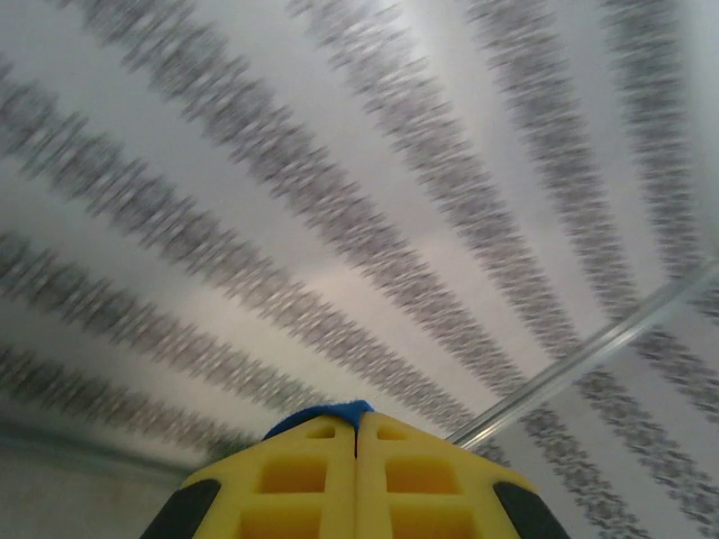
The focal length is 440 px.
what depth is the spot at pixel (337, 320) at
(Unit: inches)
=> The spot at pixel (337, 320) appears at a camera distance of 25.1 in.
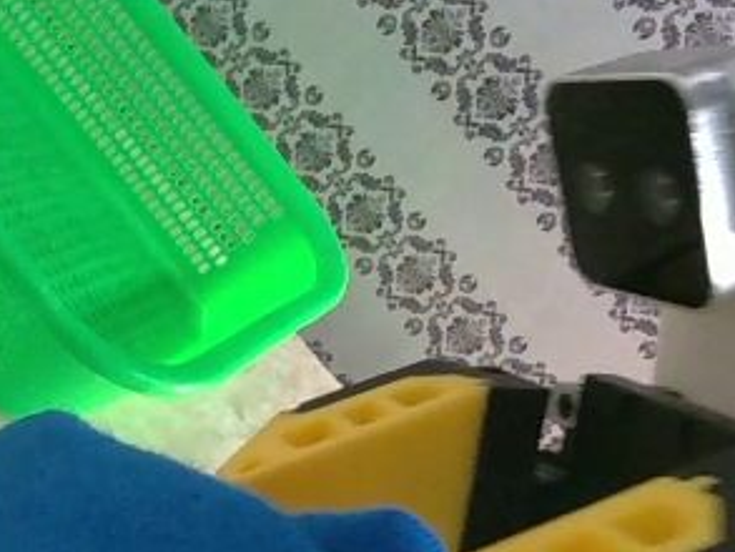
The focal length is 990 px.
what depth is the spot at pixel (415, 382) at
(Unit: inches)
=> The spot at pixel (415, 382) appears at a camera distance of 7.8 in.
